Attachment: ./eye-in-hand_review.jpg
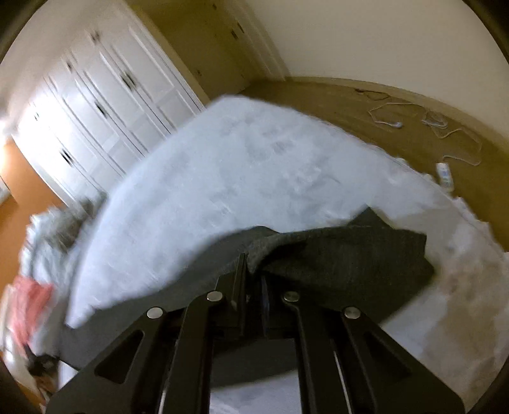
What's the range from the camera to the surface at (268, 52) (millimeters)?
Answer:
Roughly 2089 millimeters
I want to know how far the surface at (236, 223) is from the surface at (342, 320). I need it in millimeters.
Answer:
Roughly 239 millimeters
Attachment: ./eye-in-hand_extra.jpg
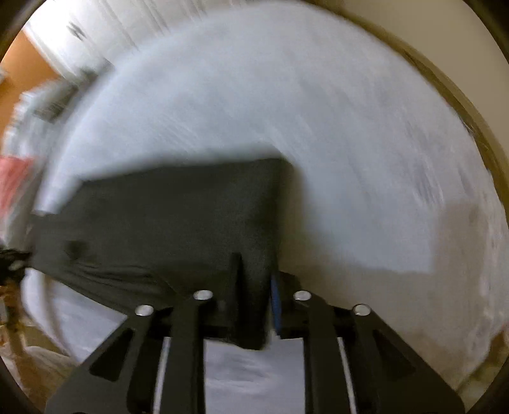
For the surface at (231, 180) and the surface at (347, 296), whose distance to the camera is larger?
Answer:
The surface at (231, 180)
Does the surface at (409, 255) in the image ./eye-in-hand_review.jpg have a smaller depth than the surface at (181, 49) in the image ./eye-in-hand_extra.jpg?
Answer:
Yep
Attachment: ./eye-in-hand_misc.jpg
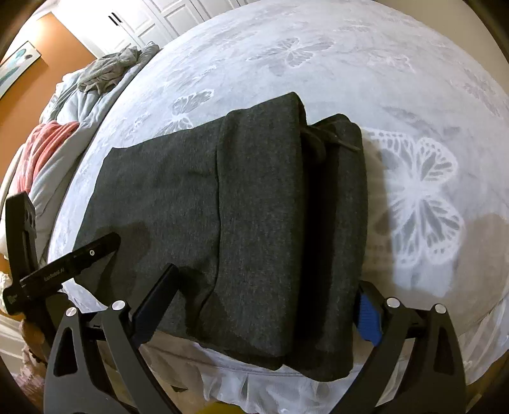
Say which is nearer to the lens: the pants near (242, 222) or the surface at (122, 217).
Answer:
The pants near (242, 222)
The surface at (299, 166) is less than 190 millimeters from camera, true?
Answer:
Yep
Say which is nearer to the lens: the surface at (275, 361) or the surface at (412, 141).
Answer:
The surface at (275, 361)
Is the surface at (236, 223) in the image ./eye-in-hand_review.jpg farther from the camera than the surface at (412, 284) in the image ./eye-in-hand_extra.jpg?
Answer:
Yep
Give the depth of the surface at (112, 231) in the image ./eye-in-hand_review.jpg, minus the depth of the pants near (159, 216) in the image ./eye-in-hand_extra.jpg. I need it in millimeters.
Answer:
488 millimeters
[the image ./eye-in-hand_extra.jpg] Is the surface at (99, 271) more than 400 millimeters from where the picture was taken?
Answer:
Nope
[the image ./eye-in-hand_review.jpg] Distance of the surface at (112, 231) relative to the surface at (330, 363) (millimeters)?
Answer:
Roughly 875 millimeters
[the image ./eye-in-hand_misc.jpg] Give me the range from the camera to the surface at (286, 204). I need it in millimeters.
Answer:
Roughly 88 millimeters
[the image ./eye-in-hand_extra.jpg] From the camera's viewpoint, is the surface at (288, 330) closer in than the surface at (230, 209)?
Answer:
Yep
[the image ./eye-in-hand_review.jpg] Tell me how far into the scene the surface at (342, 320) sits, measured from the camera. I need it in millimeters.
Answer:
Roughly 60 millimeters
